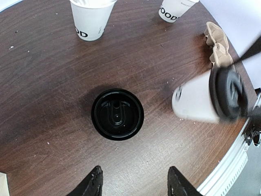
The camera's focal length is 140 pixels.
Input: What's the distance to the loose black lid located at x=117, y=114 from the camera position, in cm?
Output: 24.0
Input: Determine the distance from the loose black lid located at x=117, y=114 to point x=58, y=30. Answer in cm.
Output: 23.6
Input: Calculate the distance from point x=187, y=16 to point x=87, y=148. Answer in cm.
Output: 51.0
Input: From this vantage point, how far off is point x=87, y=148, in cm?
Output: 23.1
Input: closer one? point x=200, y=165 / point x=58, y=30
Output: point x=58, y=30
Input: Find the real distance, not the image one, between point x=175, y=131 and point x=113, y=190. Answer in cm.
Output: 18.1
Input: Which one is deeper in the image, point x=187, y=16 or point x=20, y=70?
Output: point x=187, y=16
Input: Looking at this photo, what's the depth of point x=113, y=190, in cm?
Output: 22.7
